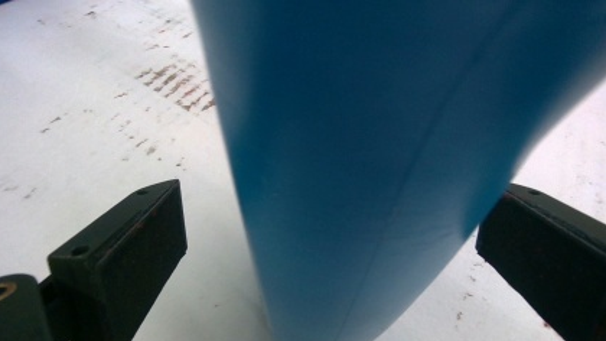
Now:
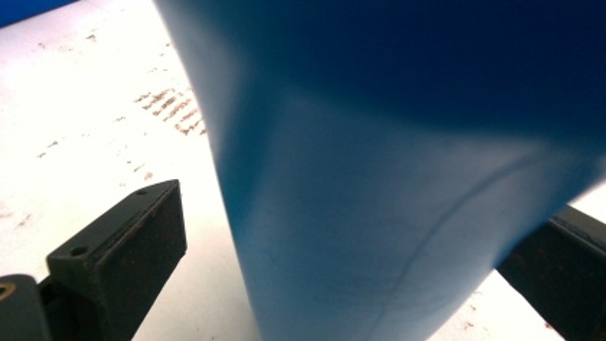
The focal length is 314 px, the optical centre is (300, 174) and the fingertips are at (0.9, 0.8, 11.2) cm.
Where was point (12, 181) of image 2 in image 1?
[16, 155]
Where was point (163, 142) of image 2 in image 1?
[165, 117]
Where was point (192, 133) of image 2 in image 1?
[194, 109]
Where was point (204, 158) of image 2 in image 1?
[207, 134]
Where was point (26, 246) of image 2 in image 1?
[31, 219]
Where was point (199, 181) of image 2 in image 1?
[201, 153]
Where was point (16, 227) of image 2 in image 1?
[22, 200]
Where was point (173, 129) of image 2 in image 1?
[175, 105]
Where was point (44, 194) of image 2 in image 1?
[48, 168]
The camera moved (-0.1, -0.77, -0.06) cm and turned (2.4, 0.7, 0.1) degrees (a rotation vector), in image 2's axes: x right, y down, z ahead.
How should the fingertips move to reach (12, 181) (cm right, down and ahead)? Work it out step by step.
In image 1: (16, 155)
Lens distortion: small
Corrected for the turn = (16, 155) rotated by (-2.4, -0.7, -0.1) degrees = (9, 169)
Shift in y = 169 - 181 = -12 px
Pixels from centre = 169 - 174 = -5 px
Depth = (focal length * move down - pixels from centre * move ahead) / shift = (314 * (-0.77) - (-5) * (-0.06)) / (-12) = (-241.78 - 0.3) / (-12) = -242.08 / (-12) = 20.2 cm
Right of the camera: about -18.7 cm
Down from the camera: about 0.5 cm
Offset = (right, down, depth) - fingertips = (-18.7, 0.5, 20.2) - (0.9, 0.8, 11.2) = (-19.6, -0.3, 9.0) cm
Would the fingertips close on that exact spot? no
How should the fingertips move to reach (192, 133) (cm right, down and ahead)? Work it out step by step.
In image 1: (194, 109)
Lens distortion: small, but the parallax is too slight for a reliable depth
Estimated depth: about 22.3 cm
Right of the camera = (x - centre x) * depth / focal length = (192 - 300) * 22.3 / 314 = -7.7 cm
Down from the camera = (y - centre y) * depth / focal length = (133 - 174) * 22.3 / 314 = -2.9 cm
Offset = (right, down, depth) - fingertips = (-7.7, -2.9, 22.3) - (0.9, 0.8, 11.2) = (-8.6, -3.7, 11.1) cm
Would the fingertips close on that exact spot? no
